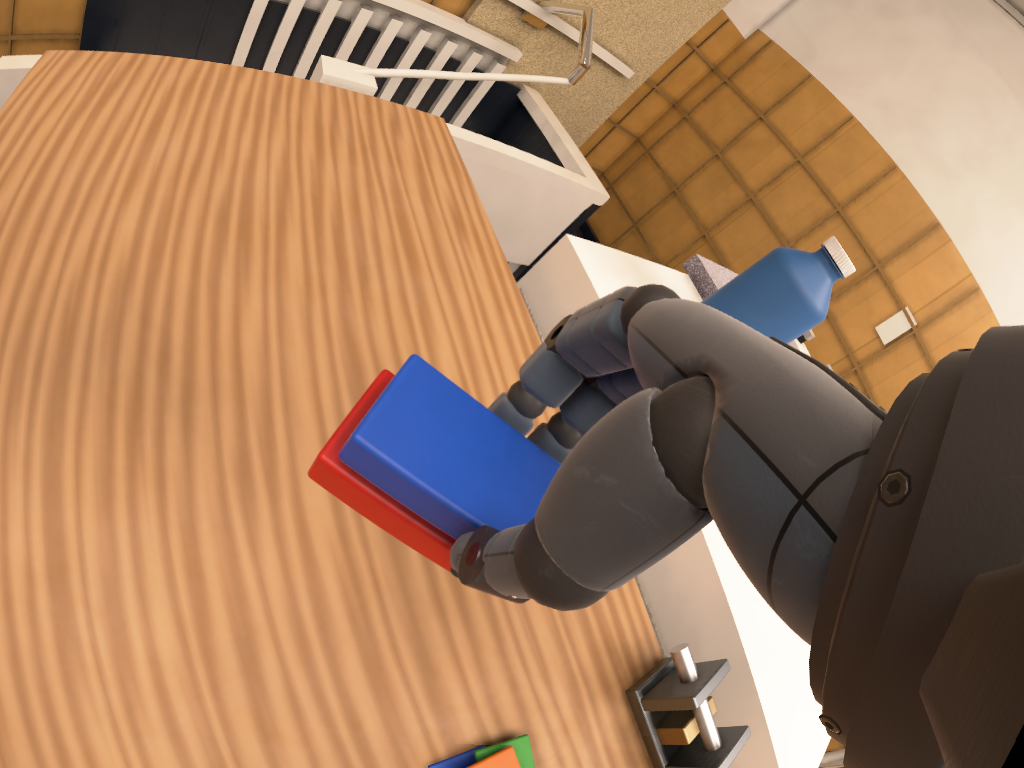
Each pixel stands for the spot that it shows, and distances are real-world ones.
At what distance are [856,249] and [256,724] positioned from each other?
2.151 metres

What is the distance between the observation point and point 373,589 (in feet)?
0.771

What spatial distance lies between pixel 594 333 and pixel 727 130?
2349mm

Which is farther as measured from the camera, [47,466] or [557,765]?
[557,765]

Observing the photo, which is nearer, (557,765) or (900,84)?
(557,765)

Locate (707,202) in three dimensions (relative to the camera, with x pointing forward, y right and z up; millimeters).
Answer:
(1977, 949, 881)

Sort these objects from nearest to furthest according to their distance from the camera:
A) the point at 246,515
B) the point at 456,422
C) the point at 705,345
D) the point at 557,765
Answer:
the point at 705,345
the point at 456,422
the point at 246,515
the point at 557,765

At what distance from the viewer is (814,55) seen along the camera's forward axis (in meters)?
1.428

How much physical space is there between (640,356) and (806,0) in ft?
8.821

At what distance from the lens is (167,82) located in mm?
295

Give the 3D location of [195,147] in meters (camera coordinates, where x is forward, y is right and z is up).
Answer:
(0.290, -0.269, 0.201)

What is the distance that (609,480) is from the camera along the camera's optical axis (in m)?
0.073

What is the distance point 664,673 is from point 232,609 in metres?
0.319

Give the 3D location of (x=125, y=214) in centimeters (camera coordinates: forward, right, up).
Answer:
(22.9, -27.4, 12.0)

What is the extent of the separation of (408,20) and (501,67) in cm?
41.7

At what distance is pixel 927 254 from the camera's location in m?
1.233

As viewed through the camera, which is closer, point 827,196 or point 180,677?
point 180,677

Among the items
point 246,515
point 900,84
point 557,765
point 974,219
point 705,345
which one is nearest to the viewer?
point 705,345

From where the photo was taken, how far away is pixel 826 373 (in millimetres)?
64

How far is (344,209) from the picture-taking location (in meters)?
0.363

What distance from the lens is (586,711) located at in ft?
0.879

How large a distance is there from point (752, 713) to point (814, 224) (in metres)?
1.948

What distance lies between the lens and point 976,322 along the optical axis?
109.8 centimetres
